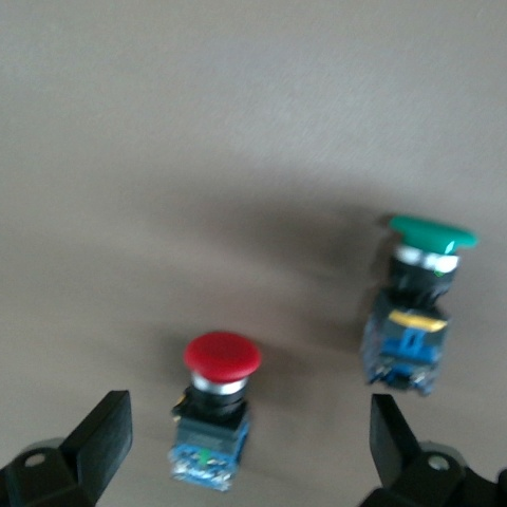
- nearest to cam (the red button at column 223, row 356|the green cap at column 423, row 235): The green cap.
